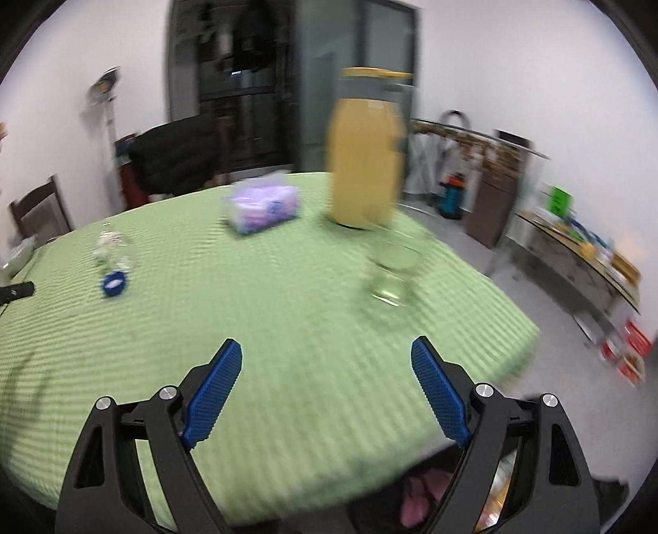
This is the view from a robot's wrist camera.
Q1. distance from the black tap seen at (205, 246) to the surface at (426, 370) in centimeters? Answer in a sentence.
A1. I don't see the black tap anywhere in the frame.

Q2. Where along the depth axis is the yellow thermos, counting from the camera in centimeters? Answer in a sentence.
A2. It's roughly 39.7 centimetres from the lens.

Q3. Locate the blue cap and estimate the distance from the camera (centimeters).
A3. (114, 283), 30.5 centimetres

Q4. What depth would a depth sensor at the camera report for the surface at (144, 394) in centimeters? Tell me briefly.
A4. 18.9 centimetres from the camera.

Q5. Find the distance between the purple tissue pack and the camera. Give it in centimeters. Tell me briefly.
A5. Around 43.9 centimetres.

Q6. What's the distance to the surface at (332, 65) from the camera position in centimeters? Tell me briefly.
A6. Somewhere near 162.7 centimetres.

